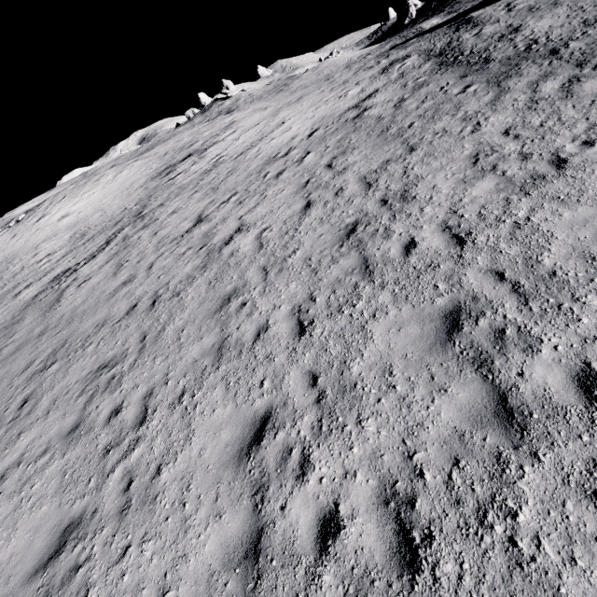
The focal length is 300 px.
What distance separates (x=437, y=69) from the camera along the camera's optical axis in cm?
1503

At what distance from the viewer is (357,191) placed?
9.92 meters

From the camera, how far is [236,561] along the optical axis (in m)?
4.30

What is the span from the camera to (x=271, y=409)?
5715 mm

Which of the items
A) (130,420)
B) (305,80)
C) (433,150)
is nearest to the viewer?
(130,420)

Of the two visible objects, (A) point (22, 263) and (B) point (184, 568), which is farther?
(A) point (22, 263)

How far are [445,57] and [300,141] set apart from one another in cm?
903

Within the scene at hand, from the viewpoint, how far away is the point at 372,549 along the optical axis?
3.83 m

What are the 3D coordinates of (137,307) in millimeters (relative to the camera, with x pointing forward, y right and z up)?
(10281, -5542, -305)

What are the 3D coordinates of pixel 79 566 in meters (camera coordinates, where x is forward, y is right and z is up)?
(5.09, -3.73, -4.57)

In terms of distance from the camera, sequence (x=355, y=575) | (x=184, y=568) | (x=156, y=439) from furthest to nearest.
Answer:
(x=156, y=439) > (x=184, y=568) > (x=355, y=575)

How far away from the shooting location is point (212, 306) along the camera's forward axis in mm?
8688

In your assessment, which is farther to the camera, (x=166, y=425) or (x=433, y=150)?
(x=433, y=150)

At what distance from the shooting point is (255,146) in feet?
59.3

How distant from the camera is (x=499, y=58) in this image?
12.8 metres

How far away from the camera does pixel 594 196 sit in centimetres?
618

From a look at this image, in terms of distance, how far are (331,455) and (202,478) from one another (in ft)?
7.88

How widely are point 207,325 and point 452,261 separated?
6278mm

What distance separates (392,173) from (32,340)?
1479cm

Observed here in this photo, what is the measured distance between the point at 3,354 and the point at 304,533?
14006 mm

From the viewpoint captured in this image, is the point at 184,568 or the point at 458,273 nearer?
the point at 184,568

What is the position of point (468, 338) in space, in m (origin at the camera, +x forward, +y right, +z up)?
(5.20, 2.97, -0.69)

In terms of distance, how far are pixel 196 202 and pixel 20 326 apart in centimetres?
943
